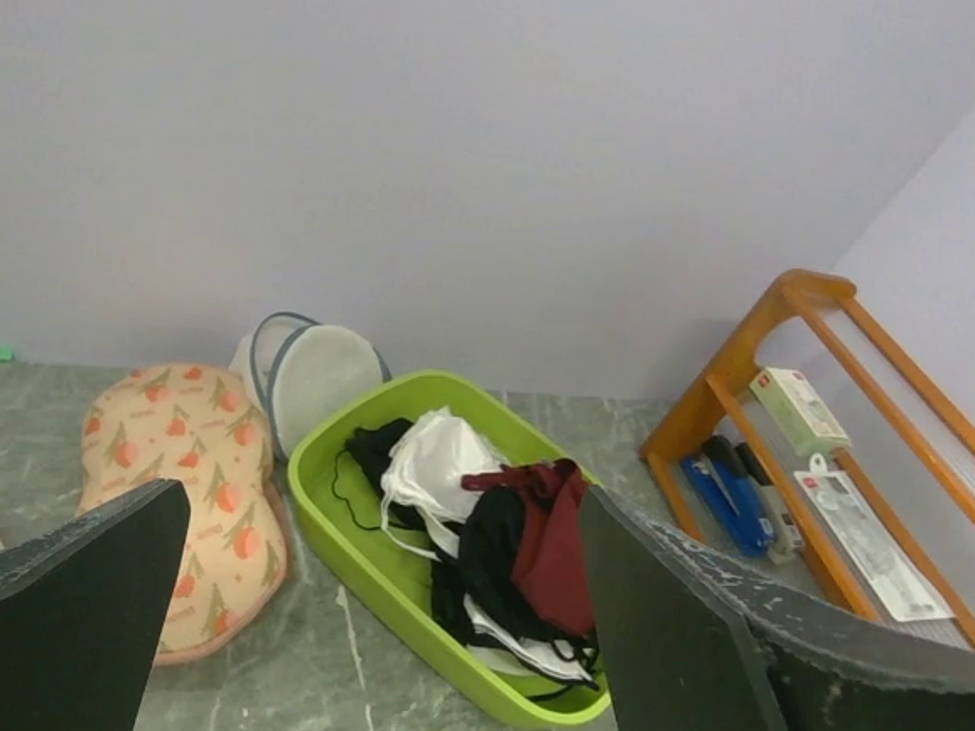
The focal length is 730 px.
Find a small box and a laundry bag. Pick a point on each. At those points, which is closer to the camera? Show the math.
Small box: pixel (783, 389), depth ≈ 82.5 cm
Laundry bag: pixel (177, 426), depth ≈ 68.0 cm
Comparison: 68.0 < 82.5
Closer to the camera: laundry bag
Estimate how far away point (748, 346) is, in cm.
80.1
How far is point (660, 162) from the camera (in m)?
0.763
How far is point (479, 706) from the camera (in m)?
0.623
